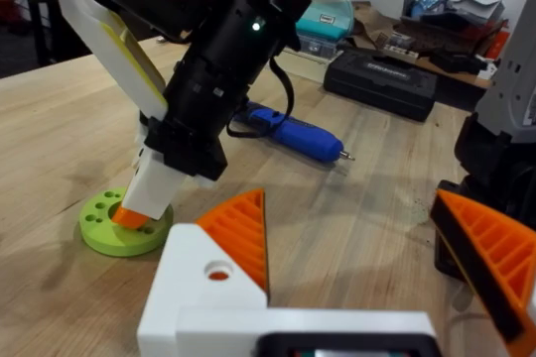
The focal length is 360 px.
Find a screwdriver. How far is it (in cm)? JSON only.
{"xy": [293, 136], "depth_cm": 55.3}
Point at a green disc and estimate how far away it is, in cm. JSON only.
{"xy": [114, 239], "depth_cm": 34.0}
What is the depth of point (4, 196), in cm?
38.5
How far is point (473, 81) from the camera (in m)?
1.474
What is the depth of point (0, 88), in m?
0.568
